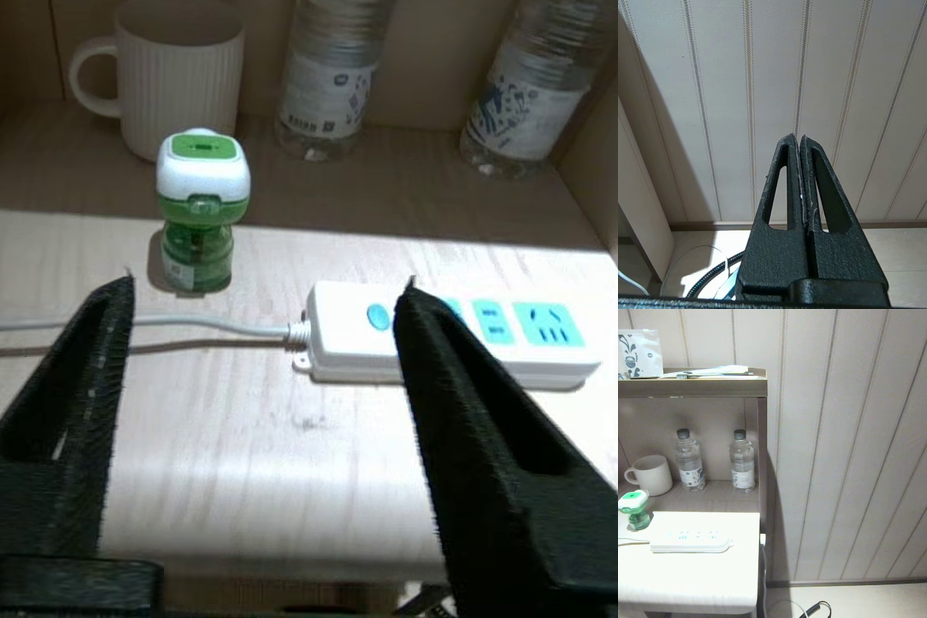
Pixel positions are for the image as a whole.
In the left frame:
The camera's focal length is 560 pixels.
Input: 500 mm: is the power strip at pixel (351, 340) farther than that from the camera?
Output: No
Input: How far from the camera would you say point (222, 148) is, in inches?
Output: 11.7 in.
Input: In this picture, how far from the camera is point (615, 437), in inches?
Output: Roughly 13.3 in from the viewpoint.
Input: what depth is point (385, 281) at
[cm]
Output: Point (385, 281) sits about 37.8 cm away.
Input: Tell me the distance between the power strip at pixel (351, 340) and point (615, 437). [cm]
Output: About 16.1 cm.
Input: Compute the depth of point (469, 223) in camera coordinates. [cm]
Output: About 43.3 cm.
